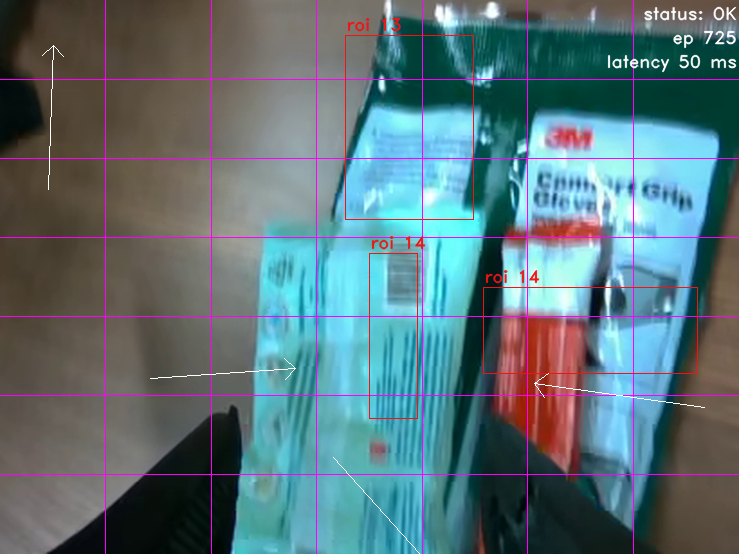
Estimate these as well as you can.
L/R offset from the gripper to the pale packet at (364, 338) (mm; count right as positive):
2
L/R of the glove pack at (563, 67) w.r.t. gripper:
right
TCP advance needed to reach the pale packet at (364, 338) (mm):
90
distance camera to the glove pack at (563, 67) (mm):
222
